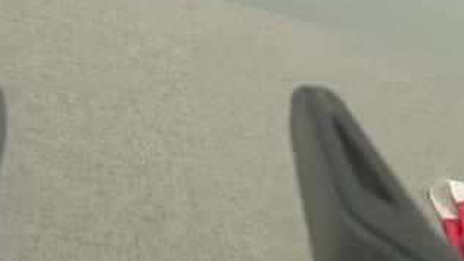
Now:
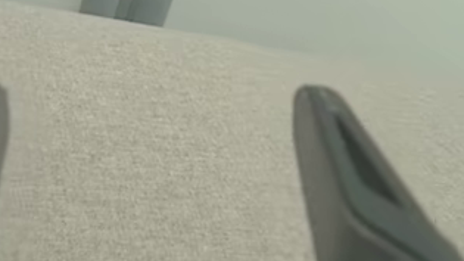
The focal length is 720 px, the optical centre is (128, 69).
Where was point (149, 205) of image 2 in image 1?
[216, 142]
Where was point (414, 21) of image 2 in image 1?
out of view
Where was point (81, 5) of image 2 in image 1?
out of view
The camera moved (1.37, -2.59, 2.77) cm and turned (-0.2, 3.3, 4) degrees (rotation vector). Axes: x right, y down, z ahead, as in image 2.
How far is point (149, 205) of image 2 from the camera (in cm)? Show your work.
Match in image 1: (216, 142)
Lens distortion: small
Without the rotation = (216, 142) rotated by (0.2, -3.3, -4) degrees = (179, 134)
Shift in y = 134 - 205 = -71 px
Pixels from centre = 134 - 69 = 65 px
Depth = (focal length * move down - pixels from centre * move ahead) / shift = (720 * (-2.59) - 65 * 2.77) / (-71) = (-1864.8 - 180.05) / (-71) = -2044.85 / (-71) = 28.8 cm
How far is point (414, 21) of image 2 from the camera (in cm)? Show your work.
Match in image 1: out of view, so can't triangulate
Depth by eye ≈ 91.0 cm
